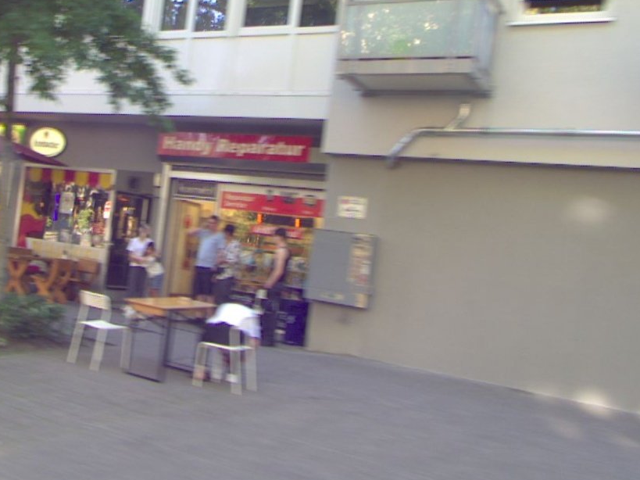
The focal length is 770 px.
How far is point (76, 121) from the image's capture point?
15089 mm

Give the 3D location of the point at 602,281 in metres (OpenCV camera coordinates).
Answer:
(3.44, 0.51, 10.60)

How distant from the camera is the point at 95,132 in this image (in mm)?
15062

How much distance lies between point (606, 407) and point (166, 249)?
757cm

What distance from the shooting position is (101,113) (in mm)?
13728

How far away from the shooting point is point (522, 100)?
35.7 ft

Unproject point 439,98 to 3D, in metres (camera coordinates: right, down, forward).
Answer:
(1.59, -1.88, 11.30)

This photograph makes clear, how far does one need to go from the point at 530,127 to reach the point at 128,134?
24.6 ft

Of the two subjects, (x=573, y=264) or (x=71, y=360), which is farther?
(x=573, y=264)

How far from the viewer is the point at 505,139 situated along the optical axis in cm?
1091

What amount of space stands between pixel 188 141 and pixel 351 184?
11.2 feet

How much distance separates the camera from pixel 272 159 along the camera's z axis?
13067 millimetres

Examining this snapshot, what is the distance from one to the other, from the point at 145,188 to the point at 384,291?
5.38 m

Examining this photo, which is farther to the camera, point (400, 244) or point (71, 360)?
point (400, 244)

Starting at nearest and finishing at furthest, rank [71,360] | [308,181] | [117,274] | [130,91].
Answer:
[71,360] → [130,91] → [308,181] → [117,274]

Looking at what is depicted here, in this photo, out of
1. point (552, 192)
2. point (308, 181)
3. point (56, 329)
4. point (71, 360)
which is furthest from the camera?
point (308, 181)

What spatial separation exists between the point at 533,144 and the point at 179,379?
18.4 ft

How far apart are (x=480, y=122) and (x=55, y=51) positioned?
584cm

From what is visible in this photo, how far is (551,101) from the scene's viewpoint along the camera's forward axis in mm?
10766

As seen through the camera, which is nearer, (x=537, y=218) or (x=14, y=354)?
(x=14, y=354)

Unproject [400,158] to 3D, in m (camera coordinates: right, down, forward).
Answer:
(1.10, -1.13, 11.56)

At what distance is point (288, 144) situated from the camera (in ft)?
42.6

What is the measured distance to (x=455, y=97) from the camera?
1121 centimetres
